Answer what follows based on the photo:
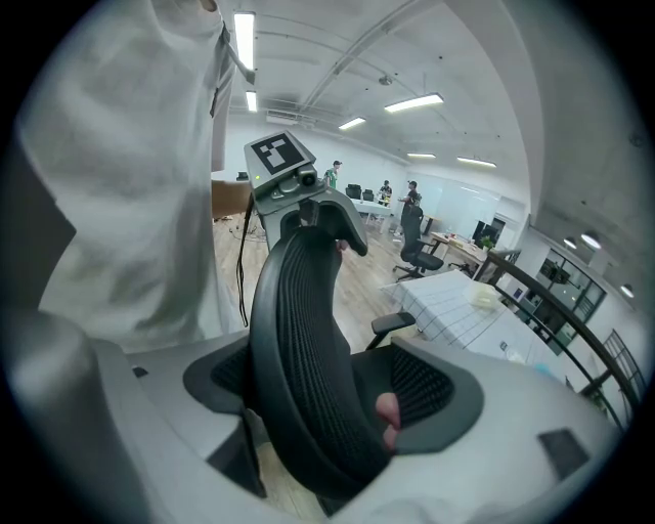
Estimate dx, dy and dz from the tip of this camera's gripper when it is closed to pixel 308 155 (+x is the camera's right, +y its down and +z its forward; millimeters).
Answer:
(-18, -187, 72)

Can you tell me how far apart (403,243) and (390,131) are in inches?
172.52

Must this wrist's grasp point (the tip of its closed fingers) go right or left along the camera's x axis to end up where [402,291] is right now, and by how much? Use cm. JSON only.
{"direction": "right", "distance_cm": 40.8}

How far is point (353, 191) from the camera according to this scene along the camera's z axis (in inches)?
212.63

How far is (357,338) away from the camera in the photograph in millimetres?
1263

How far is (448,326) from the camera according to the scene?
1.766 feet

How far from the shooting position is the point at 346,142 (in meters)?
4.590

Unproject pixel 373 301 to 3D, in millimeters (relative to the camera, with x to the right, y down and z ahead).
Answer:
(523, 505, 1723)

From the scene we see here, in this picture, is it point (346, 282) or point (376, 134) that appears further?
point (376, 134)

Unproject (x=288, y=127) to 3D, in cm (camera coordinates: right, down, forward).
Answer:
(-123.8, -405.1, 385.8)

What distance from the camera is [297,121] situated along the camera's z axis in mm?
3670

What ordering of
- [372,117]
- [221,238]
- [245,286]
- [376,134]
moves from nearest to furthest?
[245,286]
[221,238]
[372,117]
[376,134]

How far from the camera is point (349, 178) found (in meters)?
5.242

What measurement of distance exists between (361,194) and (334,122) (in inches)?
109.29

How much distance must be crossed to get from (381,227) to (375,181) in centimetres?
254.8

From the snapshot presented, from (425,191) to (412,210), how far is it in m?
4.727

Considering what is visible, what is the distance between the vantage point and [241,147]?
3697 mm

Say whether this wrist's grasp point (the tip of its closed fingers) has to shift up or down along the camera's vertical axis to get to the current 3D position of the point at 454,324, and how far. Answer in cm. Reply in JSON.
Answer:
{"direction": "down", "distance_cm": 25.1}

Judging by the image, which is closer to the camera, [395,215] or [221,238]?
[221,238]

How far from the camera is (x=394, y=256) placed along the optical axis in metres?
2.955

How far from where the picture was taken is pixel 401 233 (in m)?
4.434

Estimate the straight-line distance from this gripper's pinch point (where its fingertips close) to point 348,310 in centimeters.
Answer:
154.0

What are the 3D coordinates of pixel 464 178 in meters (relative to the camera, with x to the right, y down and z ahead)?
(4.735, -2.771, 3.973)

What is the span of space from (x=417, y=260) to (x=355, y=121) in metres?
3.662

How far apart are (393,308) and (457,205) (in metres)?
5.273

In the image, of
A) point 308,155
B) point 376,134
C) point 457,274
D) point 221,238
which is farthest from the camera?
point 376,134

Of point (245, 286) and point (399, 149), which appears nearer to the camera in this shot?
point (245, 286)
